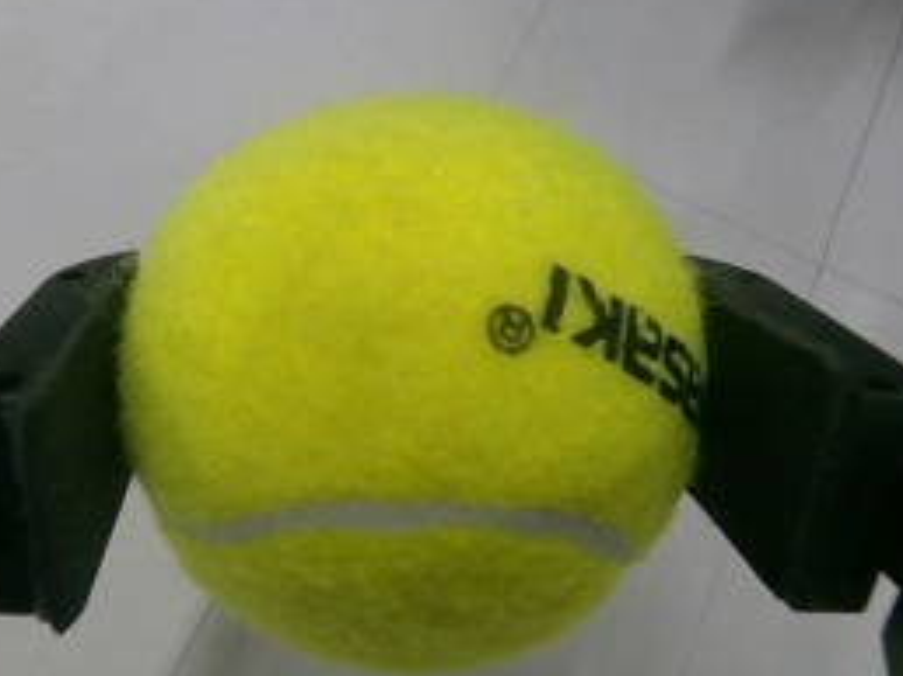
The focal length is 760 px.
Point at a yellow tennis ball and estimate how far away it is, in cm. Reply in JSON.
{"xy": [414, 380], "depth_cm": 7.6}
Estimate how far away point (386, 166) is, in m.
0.080
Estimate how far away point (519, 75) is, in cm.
20.2
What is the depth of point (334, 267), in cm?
7.8
